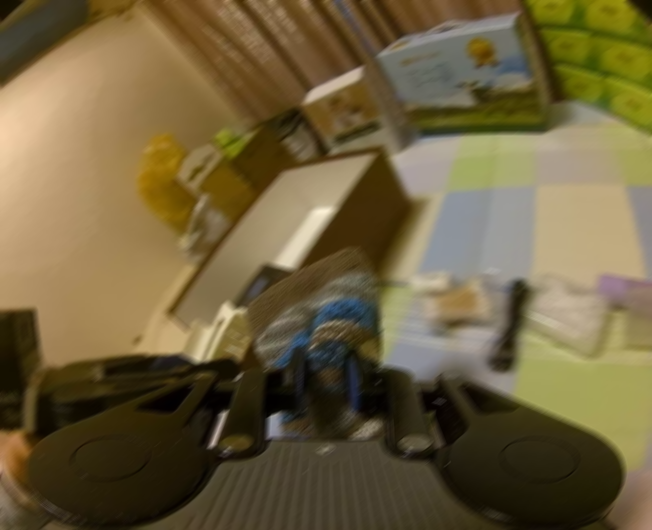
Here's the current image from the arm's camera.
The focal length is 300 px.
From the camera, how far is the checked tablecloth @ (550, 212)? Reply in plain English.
Estimated at 12.0 inches.
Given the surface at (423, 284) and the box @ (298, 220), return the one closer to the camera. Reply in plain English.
The surface at (423, 284) is in front.
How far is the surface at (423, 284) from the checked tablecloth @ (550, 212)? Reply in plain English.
Just about 7.9 inches.
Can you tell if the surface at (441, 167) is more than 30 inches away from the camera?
no
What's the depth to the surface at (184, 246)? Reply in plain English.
It's about 46.2 inches away.
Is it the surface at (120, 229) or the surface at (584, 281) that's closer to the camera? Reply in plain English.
The surface at (584, 281) is in front.
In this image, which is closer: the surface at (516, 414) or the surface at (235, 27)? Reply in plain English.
I'd say the surface at (516, 414).
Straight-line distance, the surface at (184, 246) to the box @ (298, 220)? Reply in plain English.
Best guess: 30.6 inches.
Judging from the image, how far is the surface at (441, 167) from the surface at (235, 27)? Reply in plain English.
The distance is about 61.3 inches.
